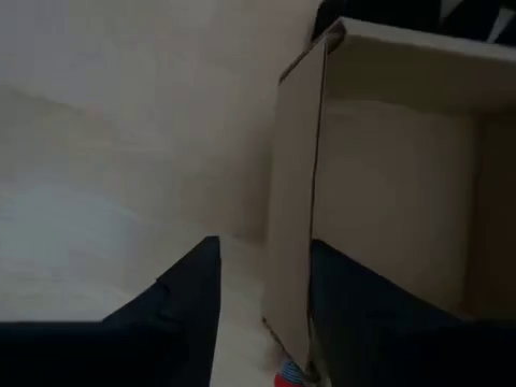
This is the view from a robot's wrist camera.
1. What's the forward offset of the cardboard box at 396,183 from the fingertips along the tool axis? Answer in a sentence.
Only counting the approach direction, the cardboard box at 396,183 is forward of the fingertip plane by 7.3 centimetres.
2. Is the target, the cardboard box at 396,183, left or right of where the fingers are? Answer in a sentence.
Relative to the gripper, the cardboard box at 396,183 is on the right.
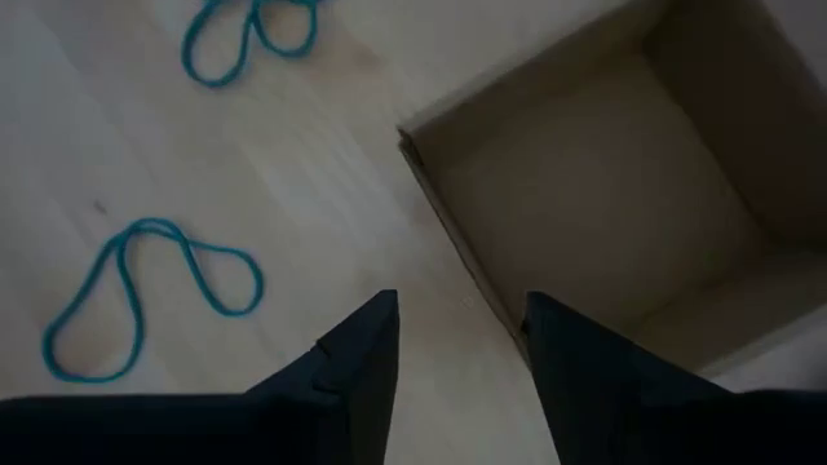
3. What's the forward offset of the cardboard box at 607,194 from the fingertips along the tool axis? Answer in a sentence.
Only counting the approach direction, the cardboard box at 607,194 is forward of the fingertip plane by 6.6 centimetres.
4. Is the target, the cardboard box at 607,194, left or right of where the fingers are? Answer in a sentence.
Relative to the gripper, the cardboard box at 607,194 is on the right.
